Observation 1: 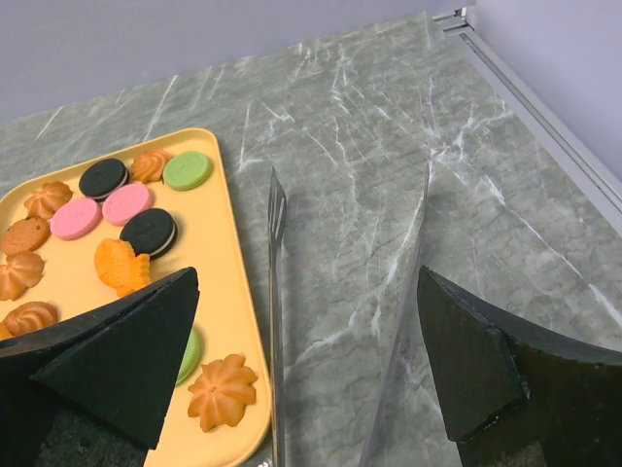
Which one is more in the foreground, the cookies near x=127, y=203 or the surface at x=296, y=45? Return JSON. {"answer": "cookies near x=127, y=203"}
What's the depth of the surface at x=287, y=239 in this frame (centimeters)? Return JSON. {"answer_cm": 30.2}
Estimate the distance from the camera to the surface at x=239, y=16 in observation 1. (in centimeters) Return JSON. {"answer_cm": 44.4}
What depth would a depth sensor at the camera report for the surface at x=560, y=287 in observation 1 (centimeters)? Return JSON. {"answer_cm": 24.7}
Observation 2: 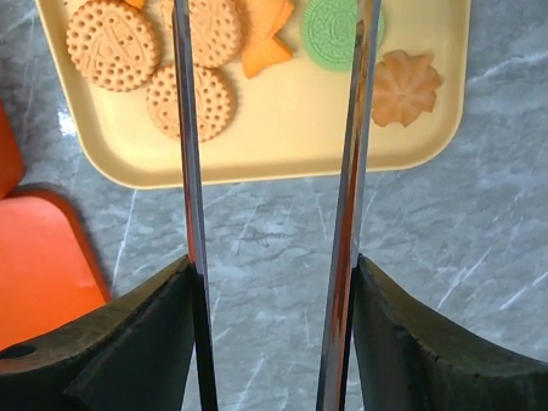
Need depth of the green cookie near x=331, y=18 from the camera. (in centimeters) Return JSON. {"answer_cm": 24.6}
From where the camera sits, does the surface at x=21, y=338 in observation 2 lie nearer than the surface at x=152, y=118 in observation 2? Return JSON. {"answer": false}
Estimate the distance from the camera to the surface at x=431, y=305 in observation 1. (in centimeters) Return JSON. {"answer_cm": 12.8}
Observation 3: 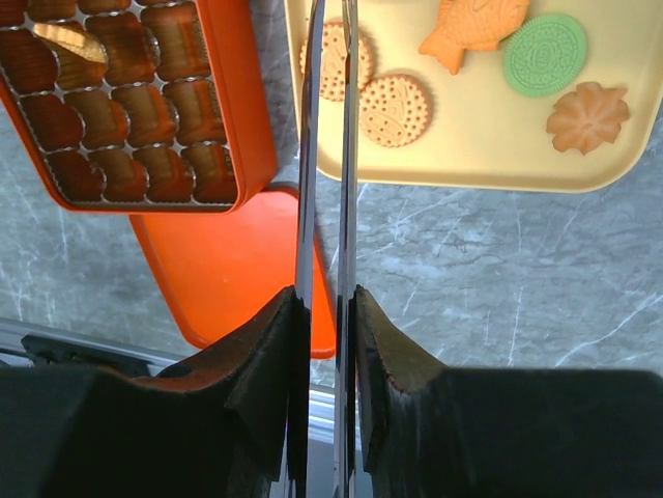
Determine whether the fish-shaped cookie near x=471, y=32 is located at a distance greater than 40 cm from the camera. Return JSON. {"answer": false}
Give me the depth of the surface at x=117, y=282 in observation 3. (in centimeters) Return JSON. {"answer_cm": 45.8}
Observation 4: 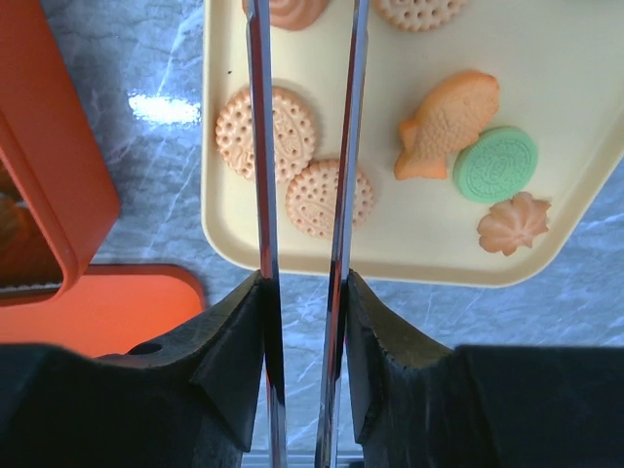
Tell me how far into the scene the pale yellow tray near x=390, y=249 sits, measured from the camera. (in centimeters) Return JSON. {"answer_cm": 24.4}
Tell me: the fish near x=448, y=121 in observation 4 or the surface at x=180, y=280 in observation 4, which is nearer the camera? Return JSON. {"answer": "fish near x=448, y=121 in observation 4"}
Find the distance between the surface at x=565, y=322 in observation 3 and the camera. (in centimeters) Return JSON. {"answer_cm": 33.1}
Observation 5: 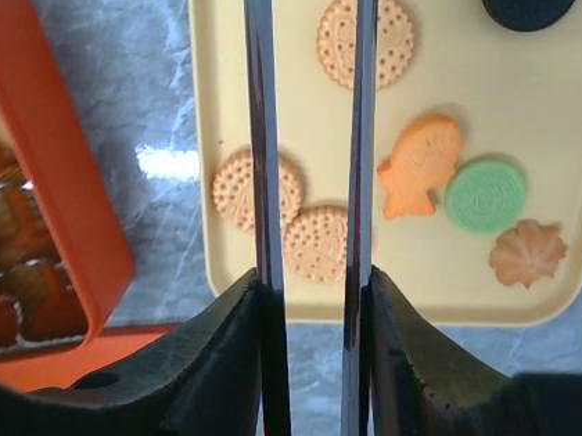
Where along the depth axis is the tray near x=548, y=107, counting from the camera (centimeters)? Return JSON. {"answer_cm": 27.6}
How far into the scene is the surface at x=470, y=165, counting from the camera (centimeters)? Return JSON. {"answer_cm": 28.6}
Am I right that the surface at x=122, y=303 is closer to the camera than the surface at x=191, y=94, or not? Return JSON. {"answer": false}
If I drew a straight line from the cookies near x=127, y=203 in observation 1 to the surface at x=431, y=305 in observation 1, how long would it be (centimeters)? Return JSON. {"answer_cm": 30.2}
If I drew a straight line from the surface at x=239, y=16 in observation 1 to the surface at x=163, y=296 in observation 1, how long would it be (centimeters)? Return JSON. {"answer_cm": 42.7}
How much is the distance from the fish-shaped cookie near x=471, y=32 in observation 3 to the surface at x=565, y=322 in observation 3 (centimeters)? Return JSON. {"answer_cm": 23.8}
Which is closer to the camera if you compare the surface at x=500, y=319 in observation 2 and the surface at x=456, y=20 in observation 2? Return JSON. {"answer": "surface at x=456, y=20 in observation 2"}
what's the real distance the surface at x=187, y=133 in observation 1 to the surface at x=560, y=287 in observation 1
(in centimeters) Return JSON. {"answer_cm": 34.9}
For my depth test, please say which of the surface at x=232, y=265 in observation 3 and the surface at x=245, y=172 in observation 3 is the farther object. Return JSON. {"answer": "surface at x=232, y=265 in observation 3"}
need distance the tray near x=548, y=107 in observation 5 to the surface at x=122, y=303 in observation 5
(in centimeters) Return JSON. {"answer_cm": 27.4}
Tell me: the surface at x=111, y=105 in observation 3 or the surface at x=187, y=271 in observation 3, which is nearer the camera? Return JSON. {"answer": "surface at x=111, y=105 in observation 3"}
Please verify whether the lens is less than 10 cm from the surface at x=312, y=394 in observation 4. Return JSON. {"answer": false}
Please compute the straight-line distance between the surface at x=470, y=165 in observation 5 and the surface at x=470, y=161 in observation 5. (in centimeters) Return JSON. {"answer_cm": 0.5}
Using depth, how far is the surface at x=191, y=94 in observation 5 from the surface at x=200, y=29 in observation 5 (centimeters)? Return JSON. {"answer_cm": 3.5}
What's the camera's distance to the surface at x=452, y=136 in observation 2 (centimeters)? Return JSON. {"answer_cm": 26.9}
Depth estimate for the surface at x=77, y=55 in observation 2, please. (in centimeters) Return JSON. {"answer_cm": 25.8}
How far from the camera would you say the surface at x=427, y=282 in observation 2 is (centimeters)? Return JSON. {"answer_cm": 33.8}
